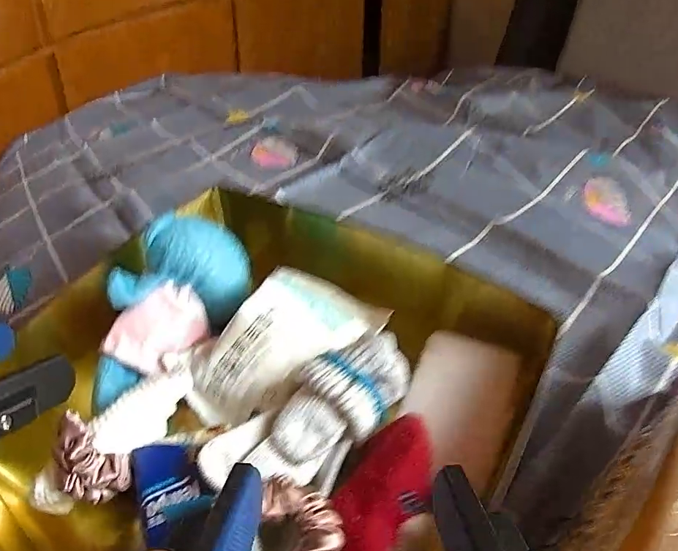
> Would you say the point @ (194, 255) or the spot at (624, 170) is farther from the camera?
The spot at (624, 170), I'd say.
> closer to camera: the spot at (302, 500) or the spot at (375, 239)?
The spot at (302, 500) is closer to the camera.
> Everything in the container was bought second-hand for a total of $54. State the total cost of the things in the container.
$54 in total
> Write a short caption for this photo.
An open container full of small assorted items sits on a patterned cloth.
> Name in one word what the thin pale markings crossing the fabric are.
Lines
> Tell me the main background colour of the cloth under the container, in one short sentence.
The cloth is mainly grey.
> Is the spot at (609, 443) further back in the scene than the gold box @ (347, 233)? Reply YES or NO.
NO.
